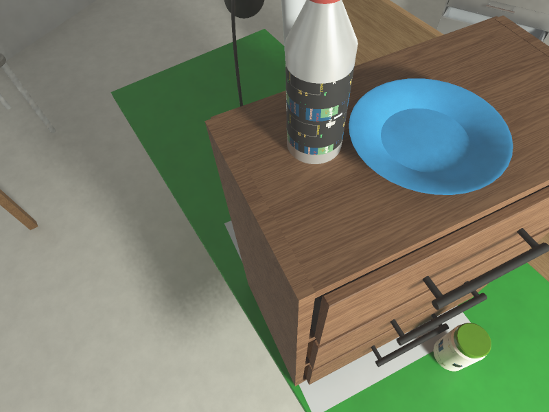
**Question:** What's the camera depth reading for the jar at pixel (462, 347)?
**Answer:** Looking through the camera, the jar at pixel (462, 347) is about 2.2 feet away.

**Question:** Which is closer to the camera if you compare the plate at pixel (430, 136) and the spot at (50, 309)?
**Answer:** Of the two, the plate at pixel (430, 136) and the spot at (50, 309), the one nearest the camera is the plate at pixel (430, 136).

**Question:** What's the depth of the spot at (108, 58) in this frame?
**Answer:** The spot at (108, 58) is at a depth of 7.9 feet.

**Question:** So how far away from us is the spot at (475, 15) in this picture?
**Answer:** The photo places the spot at (475, 15) at a depth of 7.1 feet.

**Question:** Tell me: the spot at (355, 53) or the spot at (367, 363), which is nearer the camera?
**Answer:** Between the spot at (355, 53) and the spot at (367, 363), the lens is nearest to the spot at (355, 53).

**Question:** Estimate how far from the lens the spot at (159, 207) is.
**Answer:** The spot at (159, 207) has a depth from the camera of 5.8 feet.

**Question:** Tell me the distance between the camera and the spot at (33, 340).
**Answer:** The camera sees the spot at (33, 340) at a depth of 4.8 feet.

